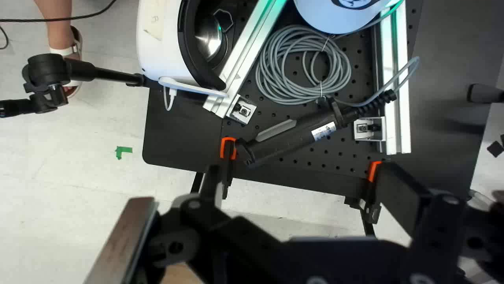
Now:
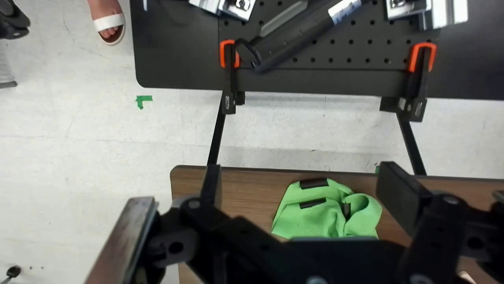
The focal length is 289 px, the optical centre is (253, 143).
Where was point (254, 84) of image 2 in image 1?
[245, 174]
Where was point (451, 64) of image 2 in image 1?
hidden
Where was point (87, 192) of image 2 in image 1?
[41, 239]
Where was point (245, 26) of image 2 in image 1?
[243, 127]
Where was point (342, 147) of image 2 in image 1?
[307, 217]
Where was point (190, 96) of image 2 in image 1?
hidden
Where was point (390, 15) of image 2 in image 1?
[356, 137]
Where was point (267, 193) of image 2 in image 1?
hidden
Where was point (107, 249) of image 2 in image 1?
on the gripper
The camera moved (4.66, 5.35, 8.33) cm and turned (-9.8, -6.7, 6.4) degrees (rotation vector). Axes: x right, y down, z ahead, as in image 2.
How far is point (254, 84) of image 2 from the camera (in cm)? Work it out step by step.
In image 1: (245, 174)
Lens distortion: small
With the camera's turn undone = (245, 174) rotated by (9.8, 6.7, -6.4) degrees = (280, 123)
Shift in y = 123 - 84 = 39 px
Pixels from centre = 123 - 143 = -20 px
Depth = (focal length * move down - pixels from centre * move ahead) / shift = (289 * 5.35 - (-20) * 8.33) / 39 = (1546.15 - (-166.6)) / 39 = 1712.75 / 39 = 43.9 cm
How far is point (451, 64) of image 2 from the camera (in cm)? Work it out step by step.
In image 1: hidden, so can't triangulate
Estimated depth ≈ 41.3 cm
